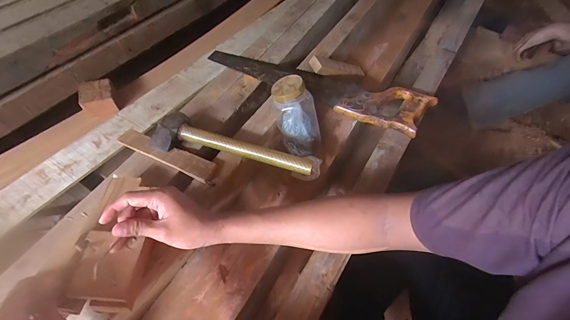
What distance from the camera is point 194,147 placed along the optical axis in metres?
0.56

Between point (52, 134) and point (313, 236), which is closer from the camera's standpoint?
point (313, 236)

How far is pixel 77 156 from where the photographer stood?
704mm

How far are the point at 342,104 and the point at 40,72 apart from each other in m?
0.81

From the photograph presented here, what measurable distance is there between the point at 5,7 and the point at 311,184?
3.137ft

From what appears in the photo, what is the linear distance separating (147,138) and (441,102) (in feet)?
2.88

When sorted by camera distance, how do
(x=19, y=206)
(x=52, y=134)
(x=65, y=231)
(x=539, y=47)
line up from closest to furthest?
(x=65, y=231) → (x=19, y=206) → (x=52, y=134) → (x=539, y=47)

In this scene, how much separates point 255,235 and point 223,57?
0.47m

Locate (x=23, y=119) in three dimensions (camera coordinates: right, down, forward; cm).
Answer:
(-71.7, -11.1, 79.7)

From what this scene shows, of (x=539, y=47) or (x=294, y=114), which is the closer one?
(x=294, y=114)

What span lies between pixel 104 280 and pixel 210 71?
674 mm

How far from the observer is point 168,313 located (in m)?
0.46

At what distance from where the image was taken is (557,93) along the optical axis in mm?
918

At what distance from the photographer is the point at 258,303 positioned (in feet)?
1.58

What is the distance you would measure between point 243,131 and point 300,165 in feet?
0.48

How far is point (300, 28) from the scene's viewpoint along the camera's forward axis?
0.77 meters

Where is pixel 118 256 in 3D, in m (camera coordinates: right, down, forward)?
(-0.219, 0.128, 0.383)

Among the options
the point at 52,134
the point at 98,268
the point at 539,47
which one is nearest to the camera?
the point at 98,268

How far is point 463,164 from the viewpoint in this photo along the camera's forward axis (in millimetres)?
1153

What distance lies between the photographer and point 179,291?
1.578 feet

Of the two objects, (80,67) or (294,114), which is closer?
(294,114)

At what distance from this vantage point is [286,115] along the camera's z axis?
580 millimetres

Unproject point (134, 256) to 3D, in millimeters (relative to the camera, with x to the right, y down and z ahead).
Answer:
(-205, 131, 395)
